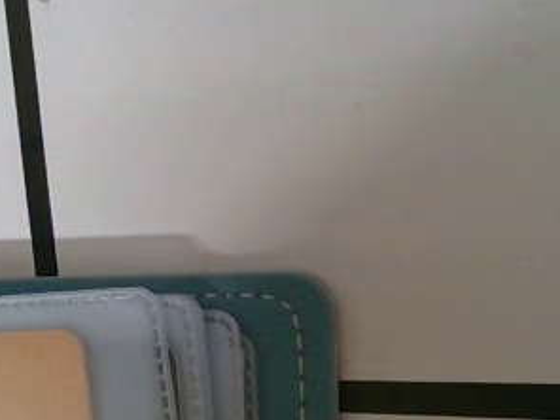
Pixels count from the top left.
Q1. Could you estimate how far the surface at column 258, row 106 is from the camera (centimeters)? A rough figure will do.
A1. 9 centimeters

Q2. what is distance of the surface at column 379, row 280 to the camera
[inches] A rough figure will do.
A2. 3 inches

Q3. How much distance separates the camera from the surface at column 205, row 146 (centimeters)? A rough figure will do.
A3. 9 centimeters

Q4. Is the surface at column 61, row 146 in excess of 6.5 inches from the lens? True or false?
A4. false

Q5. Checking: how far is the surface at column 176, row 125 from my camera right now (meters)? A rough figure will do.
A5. 0.09 meters

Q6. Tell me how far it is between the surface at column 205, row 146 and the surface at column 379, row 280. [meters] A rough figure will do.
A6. 0.03 meters

